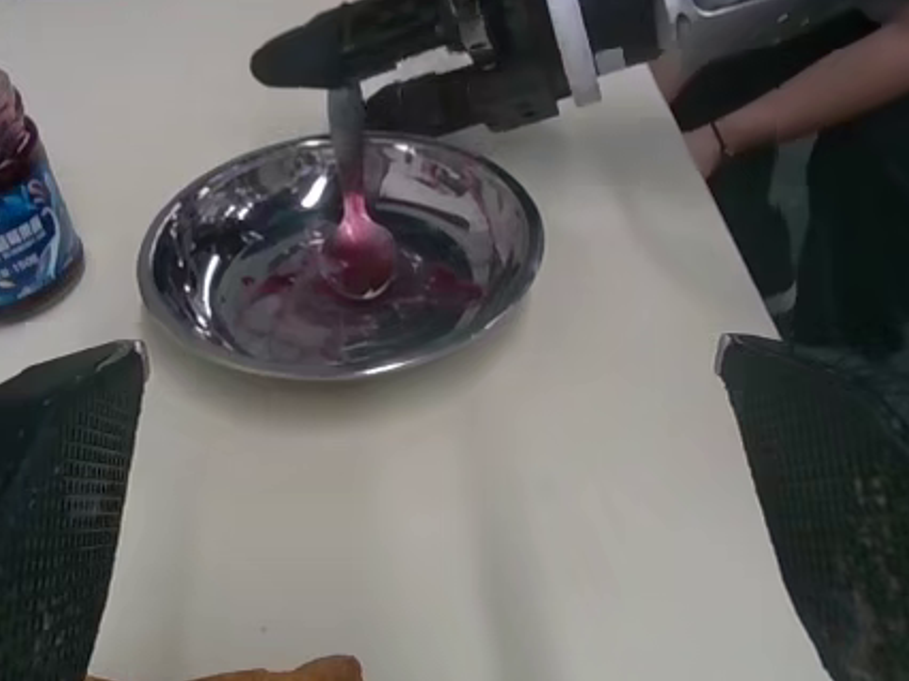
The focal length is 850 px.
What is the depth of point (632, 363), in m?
0.270
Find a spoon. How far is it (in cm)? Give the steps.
Location: (355, 261)
Endpoints: (358, 86), (358, 299)
Apparent size = 299 - 86 = 213 px
Physical size ≈ 7.7 cm
Depth = focal length * physical size / apparent size = 850 * 7.7 / 213 = 30.7 cm
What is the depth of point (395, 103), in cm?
34.3
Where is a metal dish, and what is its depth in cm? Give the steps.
Location: (231, 282)
Endpoints: (139, 258), (540, 258)
Apparent size = 540 - 139 = 401 px
Physical size ≈ 13.6 cm
Depth = focal length * physical size / apparent size = 850 * 13.6 / 401 = 28.8 cm
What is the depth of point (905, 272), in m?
0.901
